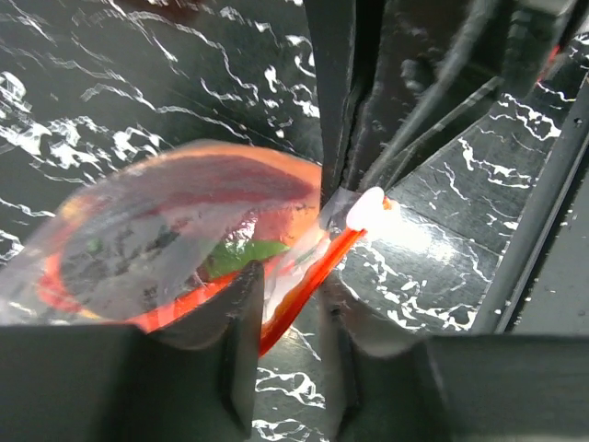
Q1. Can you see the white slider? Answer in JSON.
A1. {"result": true}

